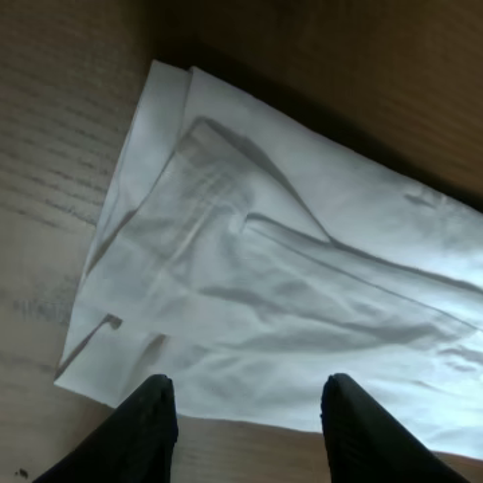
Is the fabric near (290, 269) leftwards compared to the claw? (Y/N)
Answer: N
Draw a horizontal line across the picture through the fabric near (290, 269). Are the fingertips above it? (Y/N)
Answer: N
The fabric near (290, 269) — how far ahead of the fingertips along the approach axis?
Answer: about 8.8 centimeters
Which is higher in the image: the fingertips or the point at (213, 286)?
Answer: the point at (213, 286)
